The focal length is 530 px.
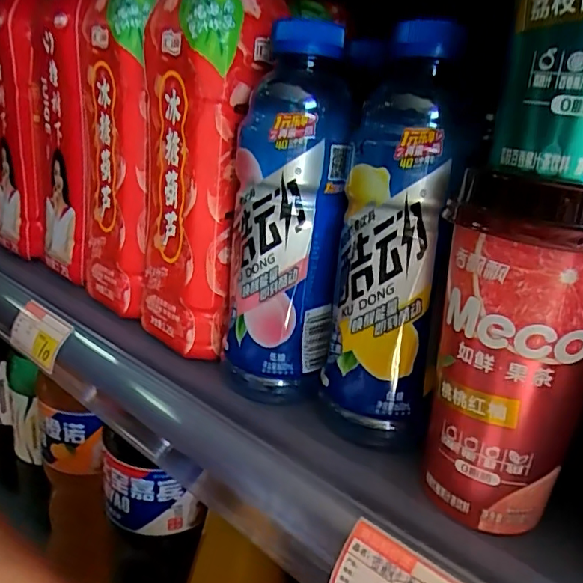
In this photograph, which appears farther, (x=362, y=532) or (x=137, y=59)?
(x=137, y=59)

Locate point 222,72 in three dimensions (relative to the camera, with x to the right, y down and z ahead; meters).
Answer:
(-0.039, -0.125, 0.304)

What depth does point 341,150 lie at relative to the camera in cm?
28.6

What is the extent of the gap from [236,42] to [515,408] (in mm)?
238

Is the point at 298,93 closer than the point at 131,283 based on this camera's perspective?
Yes

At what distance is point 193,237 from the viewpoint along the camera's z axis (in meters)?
0.346

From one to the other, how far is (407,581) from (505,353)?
0.347 feet

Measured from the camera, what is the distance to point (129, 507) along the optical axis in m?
0.471

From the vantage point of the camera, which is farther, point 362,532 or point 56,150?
point 56,150

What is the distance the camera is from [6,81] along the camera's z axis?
47.0 centimetres

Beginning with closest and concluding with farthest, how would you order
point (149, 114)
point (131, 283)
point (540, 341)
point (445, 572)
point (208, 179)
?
point (540, 341) < point (445, 572) < point (208, 179) < point (149, 114) < point (131, 283)

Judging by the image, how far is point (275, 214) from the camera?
0.948 feet

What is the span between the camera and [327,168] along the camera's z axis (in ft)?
0.934

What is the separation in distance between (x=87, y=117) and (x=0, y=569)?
0.306m

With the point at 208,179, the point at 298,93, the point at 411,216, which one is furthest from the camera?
the point at 208,179

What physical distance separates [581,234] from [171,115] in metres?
0.246

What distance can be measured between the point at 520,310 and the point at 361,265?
0.087 m

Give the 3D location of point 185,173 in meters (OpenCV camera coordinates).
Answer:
(-0.065, -0.072, 0.328)

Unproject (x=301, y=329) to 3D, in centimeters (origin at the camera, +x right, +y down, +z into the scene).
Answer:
(0.6, 2.2, 31.2)

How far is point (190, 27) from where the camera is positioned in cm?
29.7

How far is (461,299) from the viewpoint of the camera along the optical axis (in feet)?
0.724

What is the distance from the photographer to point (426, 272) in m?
0.279

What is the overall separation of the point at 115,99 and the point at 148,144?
0.043 meters
